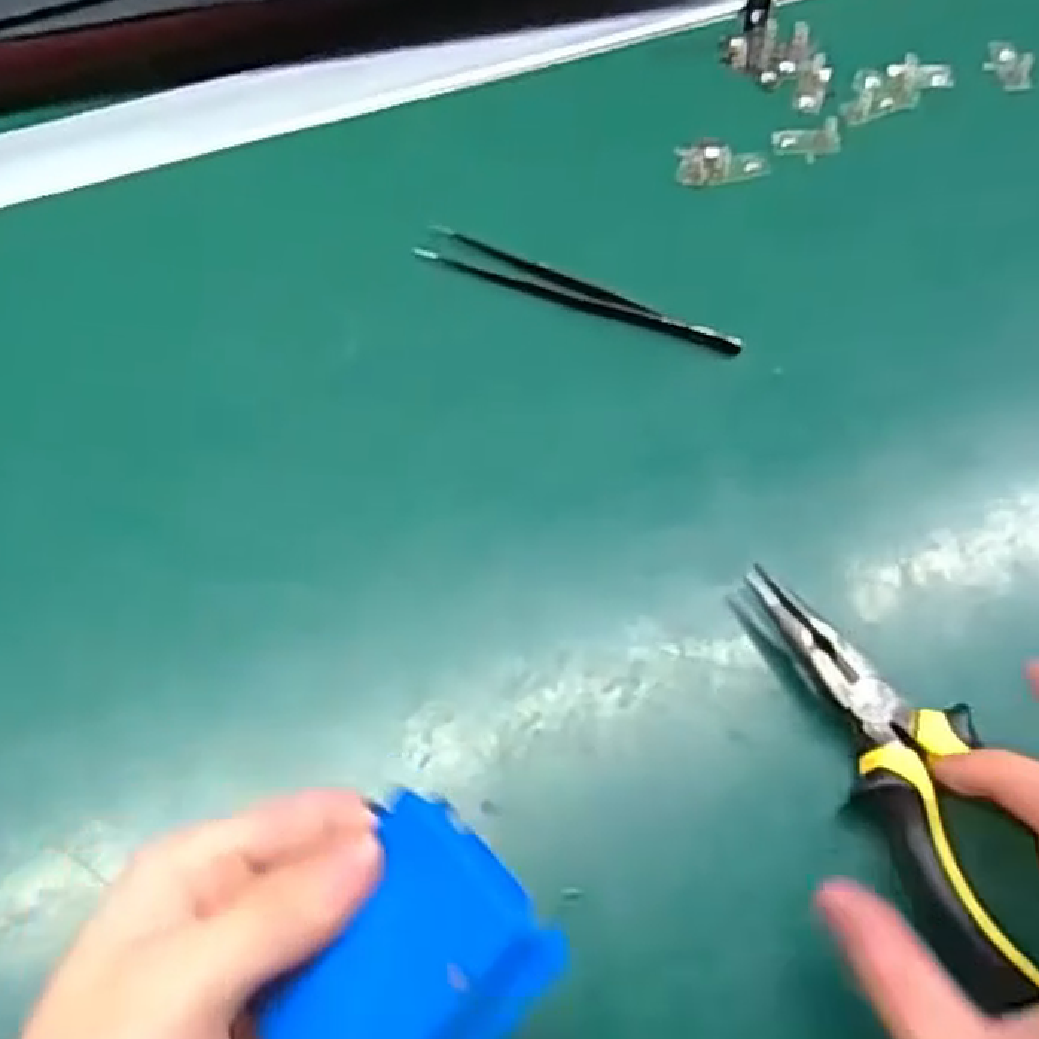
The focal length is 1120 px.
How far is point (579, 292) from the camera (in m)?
0.442
